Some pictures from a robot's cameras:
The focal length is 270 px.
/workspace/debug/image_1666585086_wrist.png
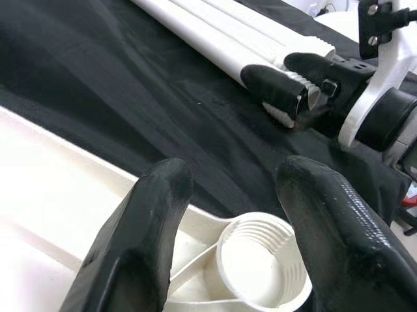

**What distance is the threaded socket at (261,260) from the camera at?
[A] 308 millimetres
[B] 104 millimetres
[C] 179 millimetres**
C

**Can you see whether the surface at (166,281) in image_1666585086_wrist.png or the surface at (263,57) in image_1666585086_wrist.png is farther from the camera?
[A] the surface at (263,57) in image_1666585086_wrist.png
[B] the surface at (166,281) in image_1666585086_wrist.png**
A

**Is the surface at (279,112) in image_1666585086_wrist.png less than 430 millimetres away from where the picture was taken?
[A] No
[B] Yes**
B

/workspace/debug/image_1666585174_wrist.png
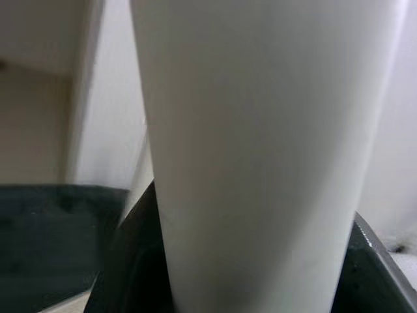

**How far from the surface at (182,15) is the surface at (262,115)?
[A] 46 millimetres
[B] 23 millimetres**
B

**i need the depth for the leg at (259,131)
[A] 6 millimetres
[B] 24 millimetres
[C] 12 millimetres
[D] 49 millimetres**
D

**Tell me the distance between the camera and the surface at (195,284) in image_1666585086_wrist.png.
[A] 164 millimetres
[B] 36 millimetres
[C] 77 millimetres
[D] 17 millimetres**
A

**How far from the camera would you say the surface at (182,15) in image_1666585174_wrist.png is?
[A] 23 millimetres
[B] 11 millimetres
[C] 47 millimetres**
C

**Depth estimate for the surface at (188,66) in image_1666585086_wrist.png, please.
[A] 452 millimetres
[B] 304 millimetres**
B

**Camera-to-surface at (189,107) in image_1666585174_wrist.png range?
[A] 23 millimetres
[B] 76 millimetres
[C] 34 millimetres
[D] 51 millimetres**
D

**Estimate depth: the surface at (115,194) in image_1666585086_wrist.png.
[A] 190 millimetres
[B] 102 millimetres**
A

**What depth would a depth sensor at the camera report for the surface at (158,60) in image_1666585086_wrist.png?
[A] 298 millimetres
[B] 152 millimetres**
A

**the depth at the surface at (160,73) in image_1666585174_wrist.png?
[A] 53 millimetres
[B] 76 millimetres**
A

